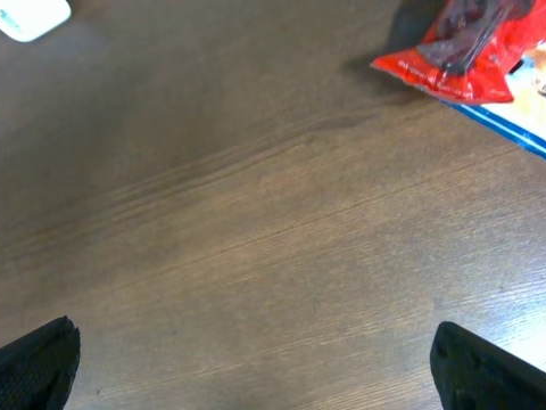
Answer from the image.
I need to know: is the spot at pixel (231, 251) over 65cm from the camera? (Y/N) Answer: N.
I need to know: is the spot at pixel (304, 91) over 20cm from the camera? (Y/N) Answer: Y.
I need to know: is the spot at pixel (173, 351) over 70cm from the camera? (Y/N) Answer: N.
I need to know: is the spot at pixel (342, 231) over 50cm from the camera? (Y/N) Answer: N.
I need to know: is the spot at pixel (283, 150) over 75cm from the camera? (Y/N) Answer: N.
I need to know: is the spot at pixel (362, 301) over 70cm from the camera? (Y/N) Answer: N.
